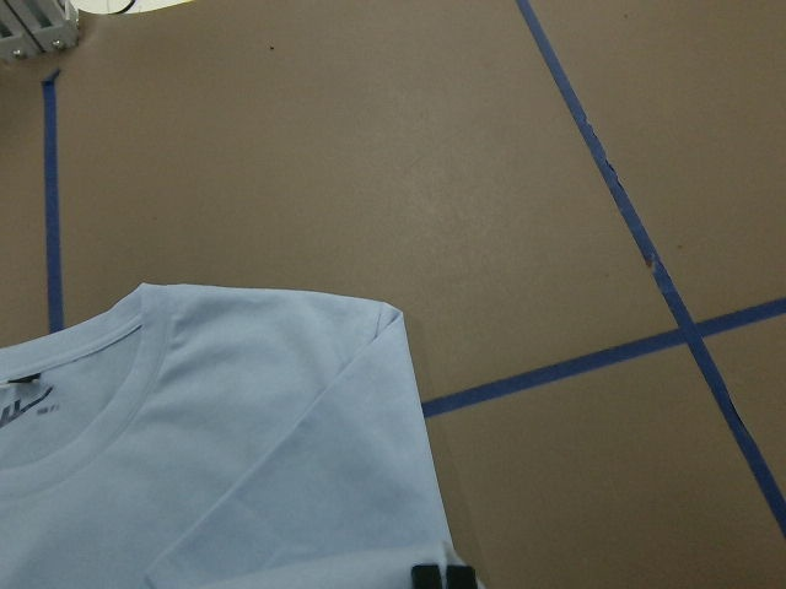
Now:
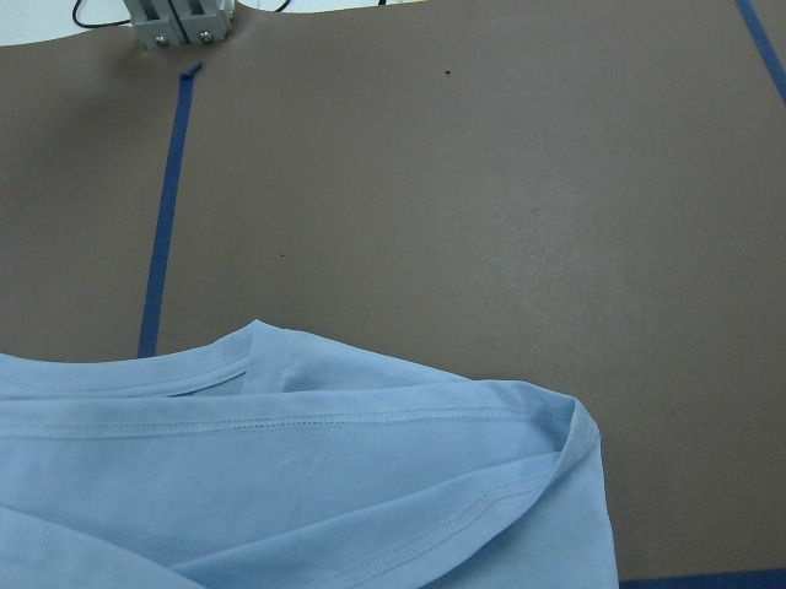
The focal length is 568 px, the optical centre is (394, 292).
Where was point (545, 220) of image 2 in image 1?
[361, 157]
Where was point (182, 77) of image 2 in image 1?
[44, 83]
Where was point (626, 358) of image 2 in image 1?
[427, 249]
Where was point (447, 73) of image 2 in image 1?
[272, 49]
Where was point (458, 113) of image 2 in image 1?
[284, 82]
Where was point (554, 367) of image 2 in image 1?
[376, 265]
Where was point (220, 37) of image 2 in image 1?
[71, 43]
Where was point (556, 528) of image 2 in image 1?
[386, 374]
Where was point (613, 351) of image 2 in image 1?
[417, 246]
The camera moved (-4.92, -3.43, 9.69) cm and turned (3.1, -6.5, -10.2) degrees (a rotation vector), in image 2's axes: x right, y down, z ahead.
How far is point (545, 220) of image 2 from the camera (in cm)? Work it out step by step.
In image 1: (361, 157)
Lens distortion: small
With the camera's turn undone = (361, 157) rotated by (-3.1, 6.5, 10.2) degrees = (447, 191)
Shift in x = 447 − 545 = -98 px
Pixels from centre = 447 − 394 = 53 px
Depth = (focal length × move right − pixels from centre × move ahead) / shift = (568 × (-4.92) − 53 × 9.69) / (-98) = (-2794.56 − 513.57) / (-98) = -3308.13 / (-98) = 33.8 cm
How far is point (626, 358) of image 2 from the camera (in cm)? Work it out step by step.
In image 1: (427, 249)
Lens distortion: small
With the camera's turn undone = (427, 249) rotated by (-3.1, 6.5, 10.2) degrees = (496, 292)
Shift in x = 496 − 626 = -130 px
Pixels from centre = 496 − 394 = 102 px
Depth = (focal length × move right − pixels from centre × move ahead) / shift = (568 × (-4.92) − 102 × 9.69) / (-130) = (-2794.56 − 988.38) / (-130) = -3782.94 / (-130) = 29.1 cm
